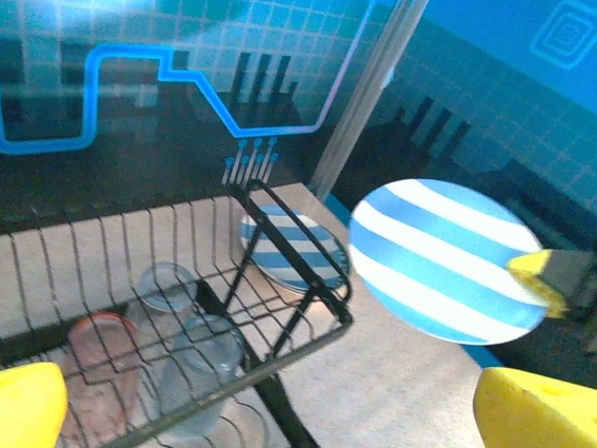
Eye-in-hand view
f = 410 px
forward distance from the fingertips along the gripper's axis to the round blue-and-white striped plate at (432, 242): 32.0 cm.
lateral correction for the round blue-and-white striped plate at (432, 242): Right.
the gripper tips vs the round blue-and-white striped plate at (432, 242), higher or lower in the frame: Lower.
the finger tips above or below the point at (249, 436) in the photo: Above.
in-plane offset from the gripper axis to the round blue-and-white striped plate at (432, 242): Right: 17.3 cm, down: 12.9 cm.
